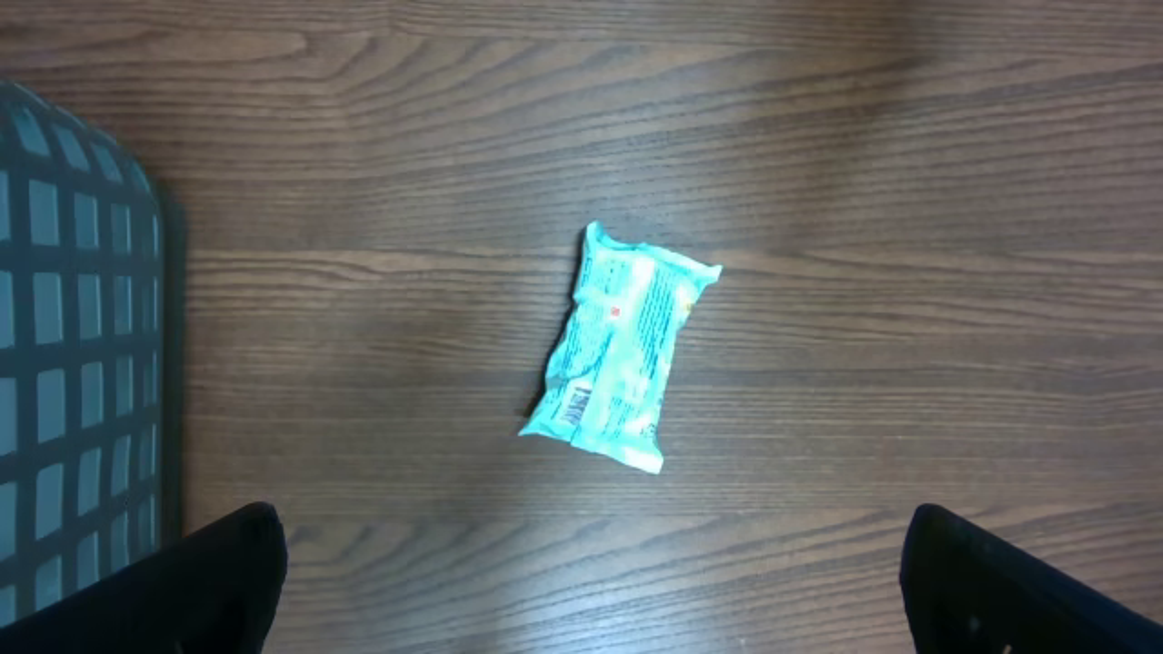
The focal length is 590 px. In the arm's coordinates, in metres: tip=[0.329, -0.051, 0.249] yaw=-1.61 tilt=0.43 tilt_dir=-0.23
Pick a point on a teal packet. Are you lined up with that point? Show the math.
Teal packet: pixel (640, 287)
Where the gripper would land: (543, 374)
Error right in the picture ≈ 0.052 m
Error up in the picture ≈ 0.049 m
Picture right, in the arm's axes = (cos(yaw), sin(yaw)) = (cos(-1.61), sin(-1.61)) = (-0.039, -0.999)
Picture up, in the arm's axes = (-sin(yaw), cos(yaw)) = (0.999, -0.039)
Move = error right × picture right + error up × picture up = 0.052 × (-0.039, -0.999) + 0.049 × (0.999, -0.039) = (0.047, -0.054) m
Target = tip + move = (0.329, -0.051) + (0.047, -0.054) = (0.376, -0.105) m
Distance to move = √(0.047² + (-0.054)²) = 0.072 m
Lined up (within 0.02 m)? 0.072 ≥ 0.02, so no
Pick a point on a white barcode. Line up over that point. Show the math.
White barcode: pixel (578, 398)
Where the gripper would land: (543, 374)
Error right in the picture ≈ 0.018 m
Error up in the picture ≈ -0.012 m
Picture right, in the arm's axes = (cos(yaw), sin(yaw)) = (cos(-1.61), sin(-1.61)) = (-0.039, -0.999)
Picture up, in the arm's axes = (-sin(yaw), cos(yaw)) = (0.999, -0.039)
Move = error right × picture right + error up × picture up = 0.018 × (-0.039, -0.999) + (-0.012) × (0.999, -0.039) = (-0.013, -0.018) m
Target = tip + move = (0.329, -0.051) + (-0.013, -0.018) = (0.316, -0.069) m
Distance to move = √((-0.013)² + (-0.018)²) = 0.022 m
Lined up before the move (within 0.02 m)? 0.022 ≥ 0.02, so no
